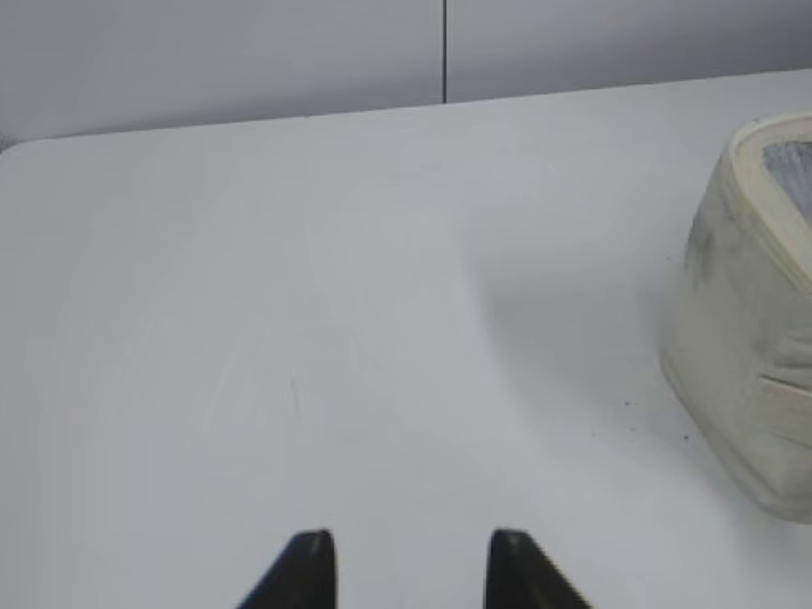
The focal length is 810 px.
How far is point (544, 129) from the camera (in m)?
0.669
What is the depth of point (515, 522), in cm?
41.7
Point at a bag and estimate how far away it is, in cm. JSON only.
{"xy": [791, 356], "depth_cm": 34.1}
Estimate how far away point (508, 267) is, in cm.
55.4
